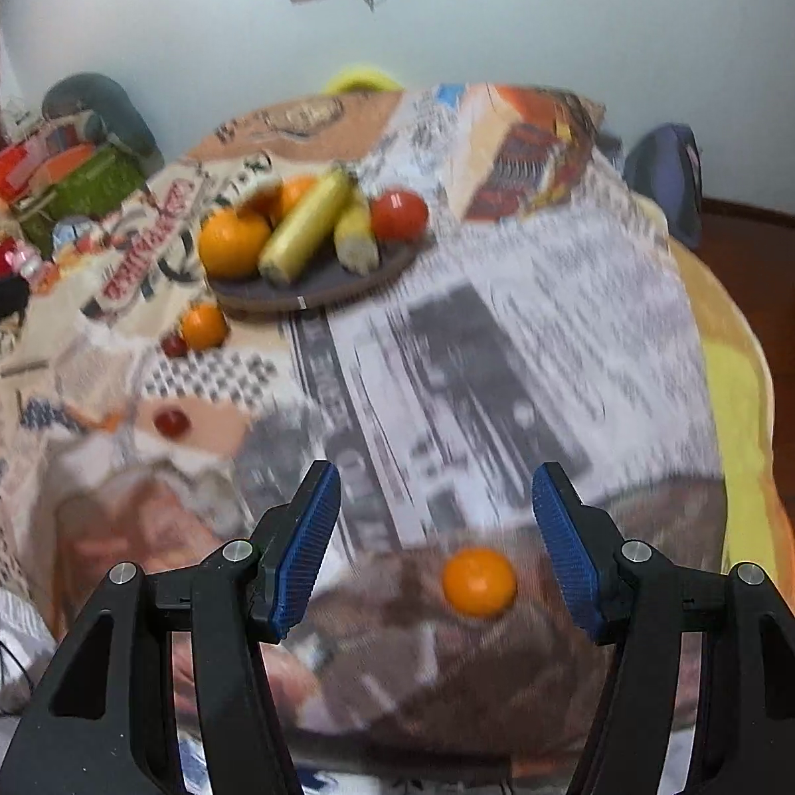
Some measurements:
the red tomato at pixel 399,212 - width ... 47 mm.
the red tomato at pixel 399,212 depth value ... 309 mm.
